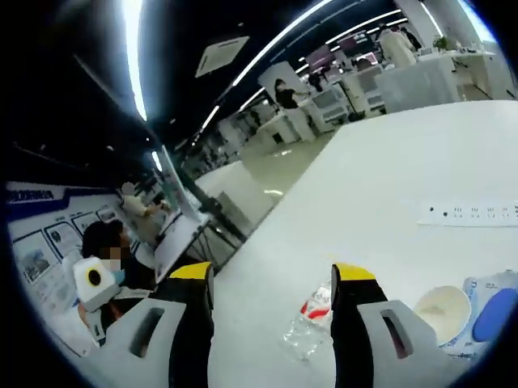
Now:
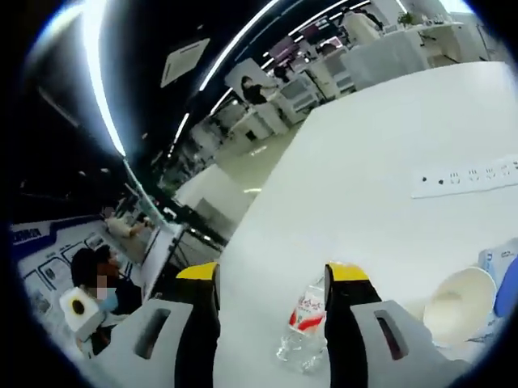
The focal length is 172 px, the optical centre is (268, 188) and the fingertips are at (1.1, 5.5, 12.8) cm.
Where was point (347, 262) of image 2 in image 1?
[354, 265]
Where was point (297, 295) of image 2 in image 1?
[310, 290]
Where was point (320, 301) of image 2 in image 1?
[330, 295]
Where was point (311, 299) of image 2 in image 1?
[322, 293]
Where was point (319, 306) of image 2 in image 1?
[328, 300]
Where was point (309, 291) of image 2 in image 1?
[322, 287]
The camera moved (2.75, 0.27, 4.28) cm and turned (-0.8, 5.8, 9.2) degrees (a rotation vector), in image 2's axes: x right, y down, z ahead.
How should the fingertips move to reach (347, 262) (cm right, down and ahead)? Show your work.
In image 1: (354, 265)
Lens distortion: too large to triangulate
Estimated depth ≈ 22.1 cm
Right of the camera ≈ 11.9 cm
Down from the camera ≈ 11.2 cm
Offset = (right, down, depth) - fingertips = (11.9, 11.2, 22.1) - (1.1, 5.5, 12.8) = (10.8, 5.7, 9.3) cm
If I closed now, would that point be between the fingertips? no
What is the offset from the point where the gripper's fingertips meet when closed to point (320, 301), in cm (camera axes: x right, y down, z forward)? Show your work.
In image 1: (330, 295)
Lens distortion: large, but it has little effect on this depth
Corrected for the turn = (330, 295) rotated by (0.8, -5.8, -9.2) degrees = (326, 279)
Parallax in y = 279 - 301 = -22 px
Pixels from centre = 279 - 188 = 91 px
Depth = (focal length * move down - pixels from centre * move ahead) / parallax = (172 * 0.27 - 91 * 4.28) / (-22) = (46.44 - 389.48) / (-22) = -343.04 / (-22) = 15.6 cm
Right of the camera ≈ 5.9 cm
Down from the camera ≈ 12.7 cm
Offset = (right, down, depth) - fingertips = (5.9, 12.7, 15.6) - (1.1, 5.5, 12.8) = (4.8, 7.2, 2.8) cm
If I closed now, would that point be between the fingertips? no
